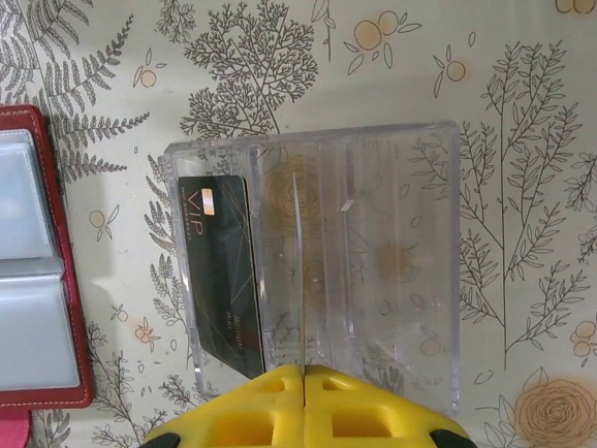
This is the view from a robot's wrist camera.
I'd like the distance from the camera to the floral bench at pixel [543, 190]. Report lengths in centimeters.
18.6 cm.
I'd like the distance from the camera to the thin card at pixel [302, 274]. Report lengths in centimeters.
18.8 cm.
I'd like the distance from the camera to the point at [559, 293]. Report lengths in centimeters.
19.4 cm.
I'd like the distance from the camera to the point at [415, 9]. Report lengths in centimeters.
17.6 cm.
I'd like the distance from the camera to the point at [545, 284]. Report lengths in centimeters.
19.4 cm.
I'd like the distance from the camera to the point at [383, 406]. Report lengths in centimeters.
6.9 cm.
